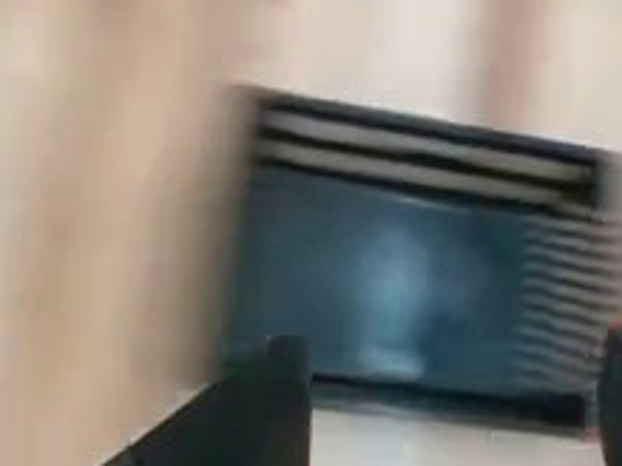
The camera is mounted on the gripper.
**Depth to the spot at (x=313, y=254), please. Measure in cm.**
38.6 centimetres

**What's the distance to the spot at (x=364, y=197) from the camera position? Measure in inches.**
15.3 inches

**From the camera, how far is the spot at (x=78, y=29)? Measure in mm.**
403 millimetres

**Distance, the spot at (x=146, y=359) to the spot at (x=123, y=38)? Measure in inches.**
5.5 inches

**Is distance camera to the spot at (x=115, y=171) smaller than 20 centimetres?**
nope

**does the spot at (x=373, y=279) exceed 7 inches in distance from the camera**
yep

